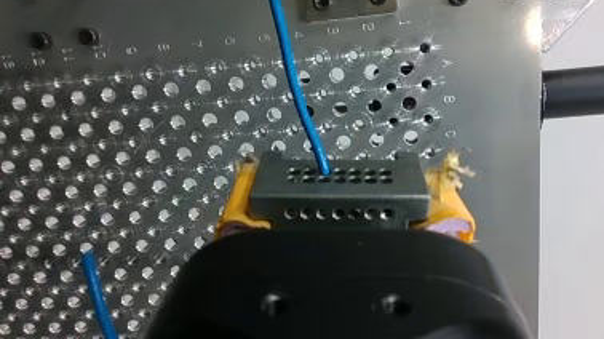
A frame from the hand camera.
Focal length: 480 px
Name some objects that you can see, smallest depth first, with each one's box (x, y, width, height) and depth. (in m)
- metal bracket: [249, 152, 181, 78]; 0.114 m
- black bolt: [78, 29, 23, 17]; 0.283 m
- black bolt: [30, 32, 23, 19]; 0.286 m

